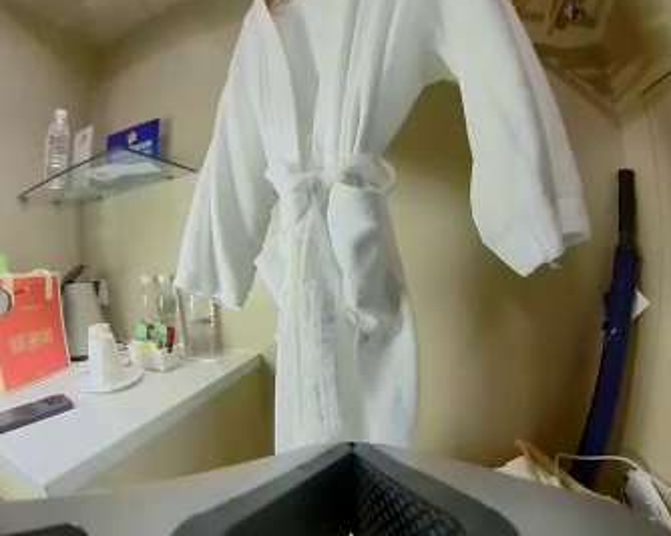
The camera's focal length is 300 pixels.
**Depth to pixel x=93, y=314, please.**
The camera is 78.0 cm from pixel x=93, y=314.

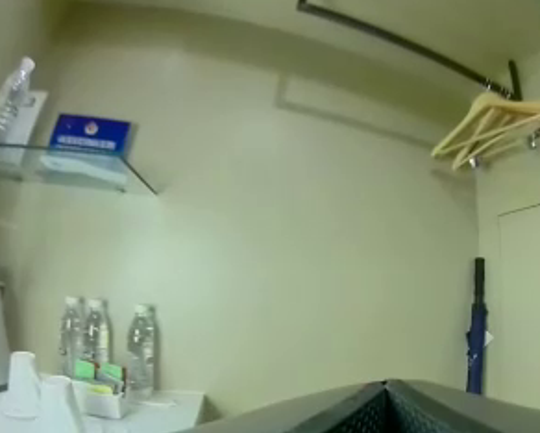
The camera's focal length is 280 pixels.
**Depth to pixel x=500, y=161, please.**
The camera is 78.7 cm from pixel x=500, y=161.

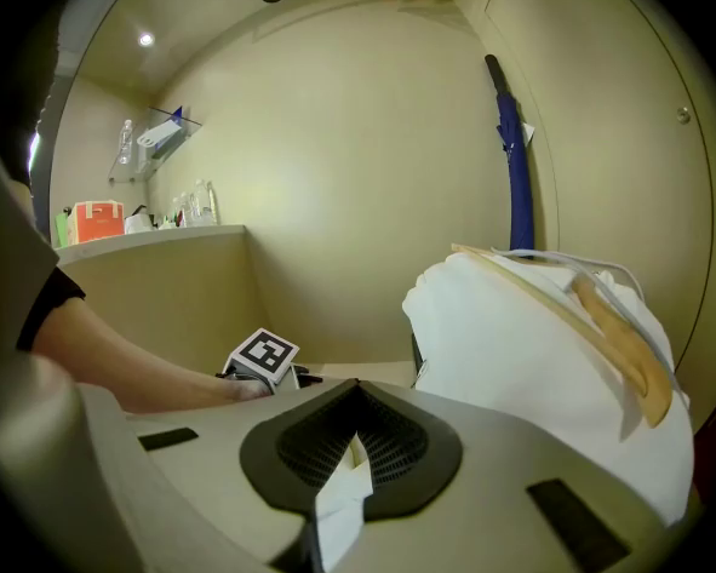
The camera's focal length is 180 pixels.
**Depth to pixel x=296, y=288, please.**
The camera is 59.7 cm from pixel x=296, y=288.

